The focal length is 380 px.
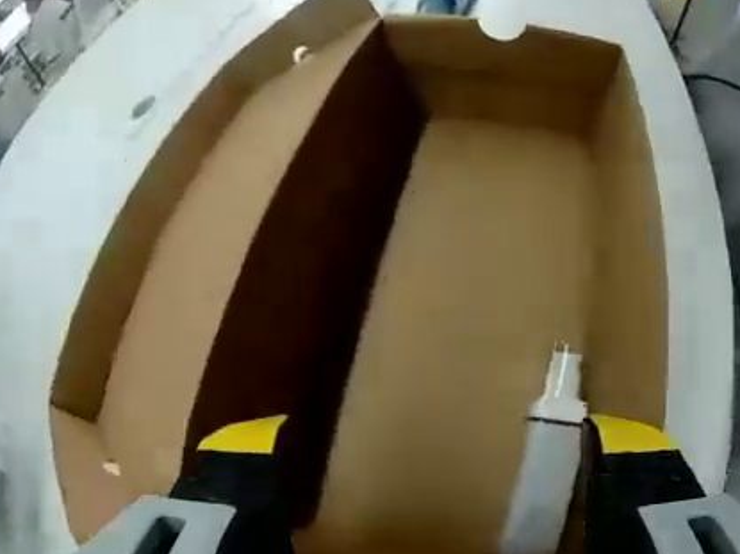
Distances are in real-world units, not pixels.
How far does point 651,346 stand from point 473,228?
0.135m

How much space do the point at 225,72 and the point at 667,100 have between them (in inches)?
15.74

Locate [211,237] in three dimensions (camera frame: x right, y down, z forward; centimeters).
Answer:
(-8.1, -1.9, 17.9)

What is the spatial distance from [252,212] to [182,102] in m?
0.305

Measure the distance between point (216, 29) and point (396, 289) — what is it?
1.576 feet

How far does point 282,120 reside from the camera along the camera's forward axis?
0.196 metres

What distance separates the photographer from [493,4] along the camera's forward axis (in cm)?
33.6

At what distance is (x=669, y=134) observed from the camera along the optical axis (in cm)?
22.6

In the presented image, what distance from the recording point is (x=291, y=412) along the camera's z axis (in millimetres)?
182

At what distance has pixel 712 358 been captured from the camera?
6.25 inches

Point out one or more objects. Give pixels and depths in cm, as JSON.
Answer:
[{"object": "shoe box", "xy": [448, 294], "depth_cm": 20.9}]

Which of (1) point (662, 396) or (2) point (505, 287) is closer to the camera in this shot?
(1) point (662, 396)

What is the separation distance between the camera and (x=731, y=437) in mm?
137

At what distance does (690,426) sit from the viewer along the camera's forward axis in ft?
0.487

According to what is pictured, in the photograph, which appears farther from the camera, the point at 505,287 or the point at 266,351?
the point at 505,287

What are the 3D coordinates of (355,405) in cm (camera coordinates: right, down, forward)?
(-0.9, 6.8, 19.5)

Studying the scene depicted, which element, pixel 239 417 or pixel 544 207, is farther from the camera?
pixel 544 207

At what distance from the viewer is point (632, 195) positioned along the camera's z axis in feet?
0.468
